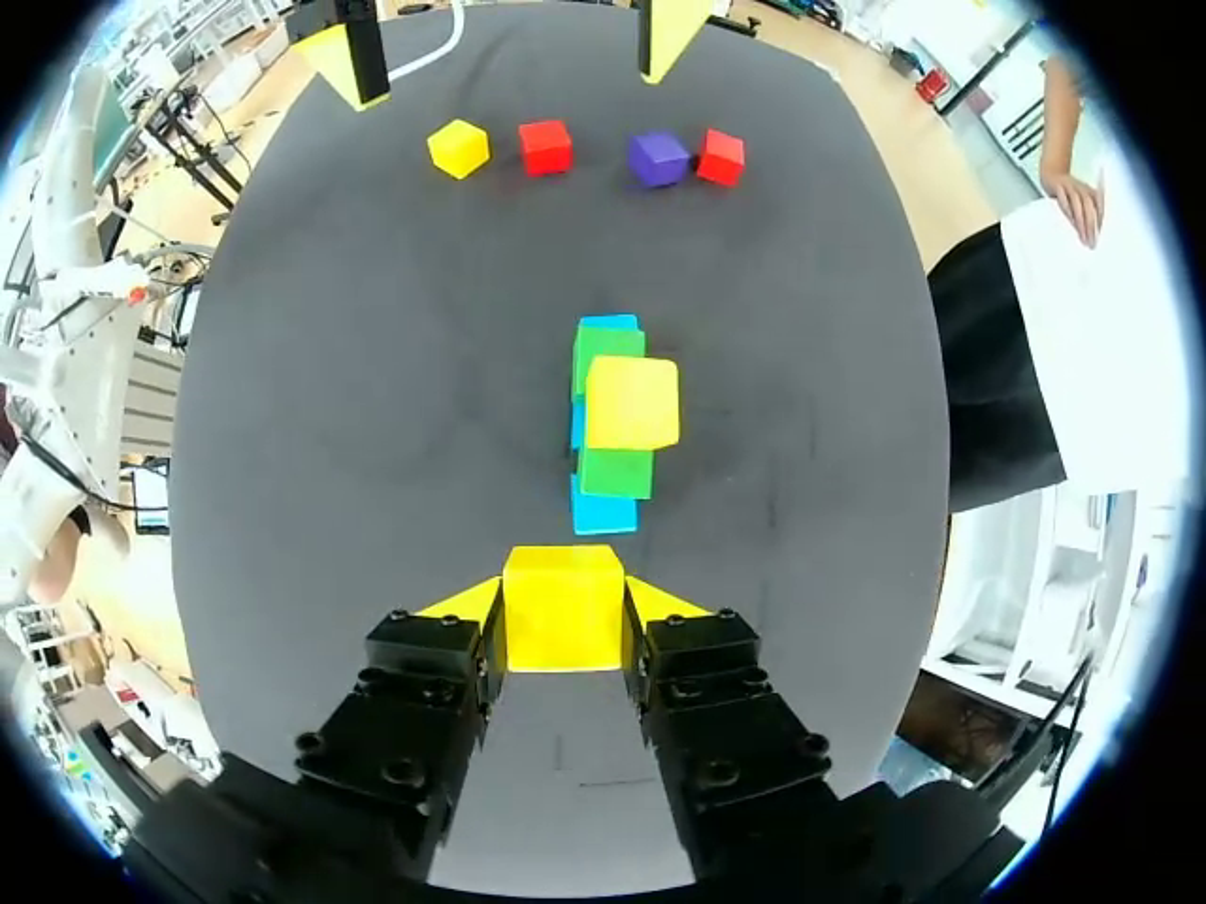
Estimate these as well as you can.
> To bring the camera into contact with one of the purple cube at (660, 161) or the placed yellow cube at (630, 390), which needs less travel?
the placed yellow cube
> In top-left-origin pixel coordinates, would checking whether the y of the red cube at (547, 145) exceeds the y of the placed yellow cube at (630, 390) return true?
no
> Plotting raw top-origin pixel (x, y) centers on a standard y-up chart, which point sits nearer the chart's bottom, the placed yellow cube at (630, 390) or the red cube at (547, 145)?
the red cube
